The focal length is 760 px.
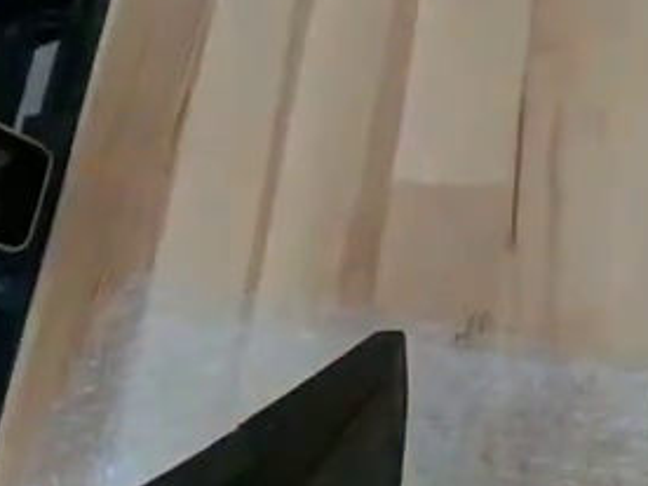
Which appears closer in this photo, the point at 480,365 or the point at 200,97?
the point at 480,365

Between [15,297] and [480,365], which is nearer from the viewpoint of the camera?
[480,365]

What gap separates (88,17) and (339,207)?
153 millimetres

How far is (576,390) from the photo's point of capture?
0.742 ft

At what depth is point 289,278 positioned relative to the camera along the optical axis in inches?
10.92

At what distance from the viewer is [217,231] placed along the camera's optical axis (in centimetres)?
29.5

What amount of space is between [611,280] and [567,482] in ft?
0.210

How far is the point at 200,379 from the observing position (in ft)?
0.919

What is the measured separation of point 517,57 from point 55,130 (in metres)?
0.189

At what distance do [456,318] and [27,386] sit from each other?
16.3 centimetres

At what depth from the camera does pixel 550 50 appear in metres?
0.261

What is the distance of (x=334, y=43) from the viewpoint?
0.977ft

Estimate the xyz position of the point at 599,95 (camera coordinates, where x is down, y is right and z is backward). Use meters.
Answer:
(-0.051, 0.094, -0.249)

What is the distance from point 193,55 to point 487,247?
0.149 metres

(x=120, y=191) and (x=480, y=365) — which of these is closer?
(x=480, y=365)

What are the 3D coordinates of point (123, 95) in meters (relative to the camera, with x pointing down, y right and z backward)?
(-0.060, -0.078, -0.331)

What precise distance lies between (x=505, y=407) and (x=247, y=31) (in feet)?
0.592

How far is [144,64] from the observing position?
0.331 m

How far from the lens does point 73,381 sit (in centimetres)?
30.1

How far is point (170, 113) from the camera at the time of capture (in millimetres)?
319

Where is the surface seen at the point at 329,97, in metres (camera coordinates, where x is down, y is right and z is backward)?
(-0.055, 0.003, -0.292)
